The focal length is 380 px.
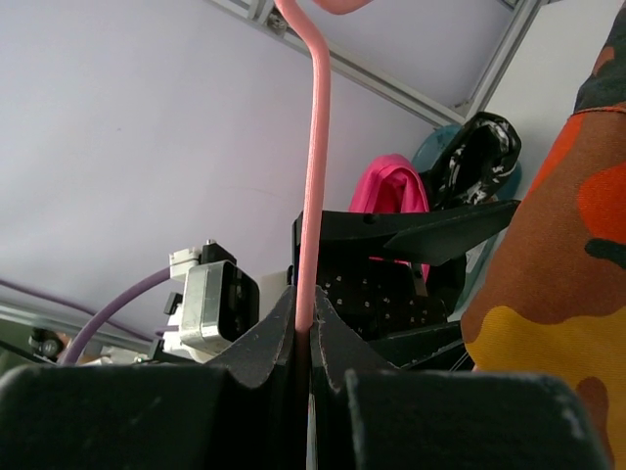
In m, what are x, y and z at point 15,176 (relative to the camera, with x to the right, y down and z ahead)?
(-0.560, -0.116, 0.712)

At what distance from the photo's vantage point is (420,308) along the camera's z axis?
237 mm

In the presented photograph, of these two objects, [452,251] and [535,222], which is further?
[452,251]

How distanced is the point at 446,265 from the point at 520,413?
58.0 centimetres

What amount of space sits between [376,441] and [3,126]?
884 mm

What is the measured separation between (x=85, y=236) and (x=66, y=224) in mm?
42

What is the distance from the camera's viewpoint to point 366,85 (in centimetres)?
75.2

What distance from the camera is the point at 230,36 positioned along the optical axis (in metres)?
0.698

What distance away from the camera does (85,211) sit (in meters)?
0.762

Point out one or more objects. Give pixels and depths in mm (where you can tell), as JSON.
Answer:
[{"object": "pink hanger wire", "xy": [315, 196]}, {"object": "trousers", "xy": [558, 294], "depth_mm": 144}]

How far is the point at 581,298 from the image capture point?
0.462ft

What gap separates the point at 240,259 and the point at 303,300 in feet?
2.529

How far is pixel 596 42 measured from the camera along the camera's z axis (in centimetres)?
59.2

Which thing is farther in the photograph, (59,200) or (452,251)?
(59,200)

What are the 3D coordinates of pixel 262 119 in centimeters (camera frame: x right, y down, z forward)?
(-10.1, -23.7, 76.5)

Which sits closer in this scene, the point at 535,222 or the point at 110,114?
the point at 535,222

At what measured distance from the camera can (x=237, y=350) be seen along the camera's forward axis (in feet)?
0.276

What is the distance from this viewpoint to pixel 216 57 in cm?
70.7
